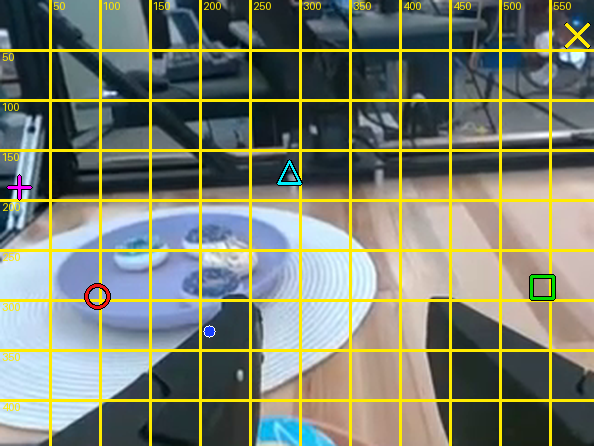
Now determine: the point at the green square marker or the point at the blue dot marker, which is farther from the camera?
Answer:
The point at the green square marker
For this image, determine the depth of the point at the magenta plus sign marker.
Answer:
About 68.2 centimetres
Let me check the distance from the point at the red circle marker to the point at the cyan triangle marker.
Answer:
About 32.0 centimetres
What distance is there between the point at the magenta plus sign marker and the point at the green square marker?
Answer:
About 56.4 centimetres
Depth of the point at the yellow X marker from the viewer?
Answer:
About 366.5 centimetres
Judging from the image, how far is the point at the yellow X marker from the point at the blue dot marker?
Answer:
About 414.4 centimetres
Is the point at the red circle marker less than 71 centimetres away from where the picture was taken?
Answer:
Yes
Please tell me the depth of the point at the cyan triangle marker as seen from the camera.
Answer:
About 73.5 centimetres
